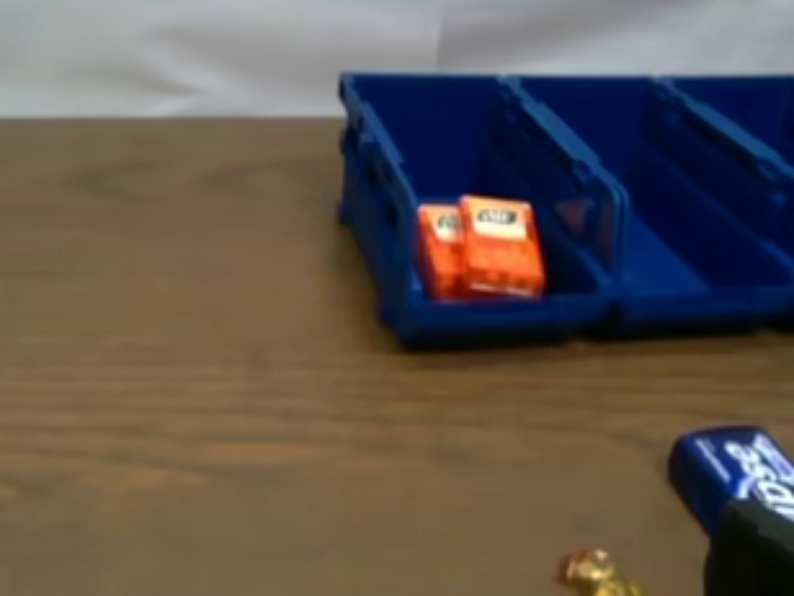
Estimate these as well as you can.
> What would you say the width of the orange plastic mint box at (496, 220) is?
0.036 meters.
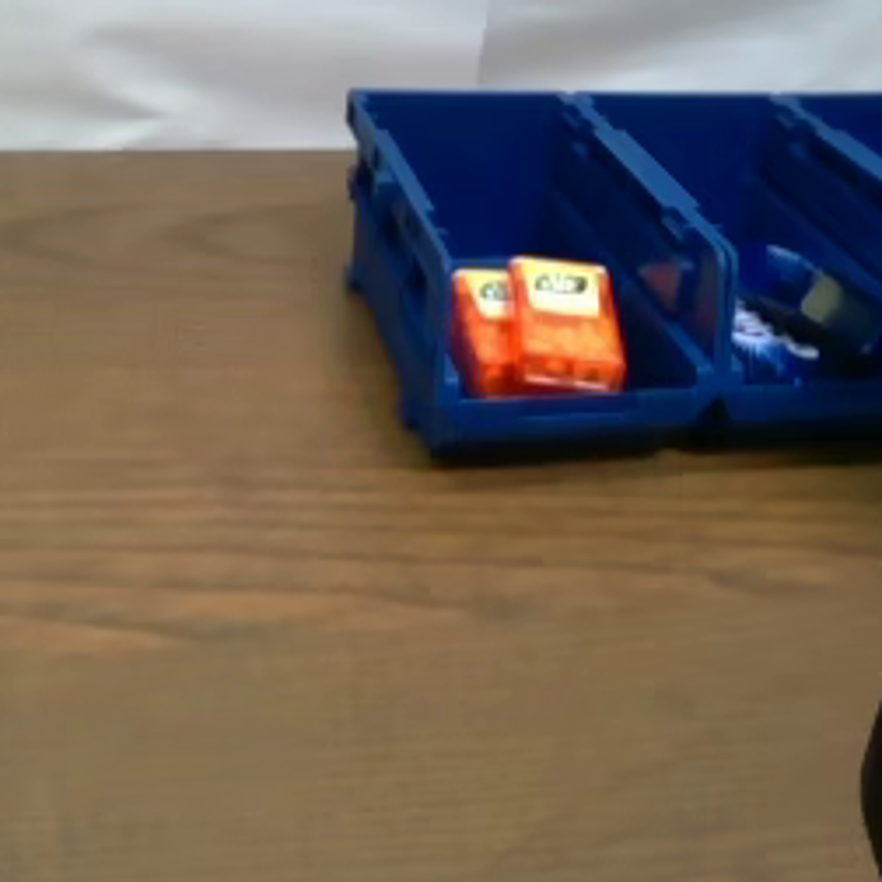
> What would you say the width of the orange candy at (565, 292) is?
0.035 meters.
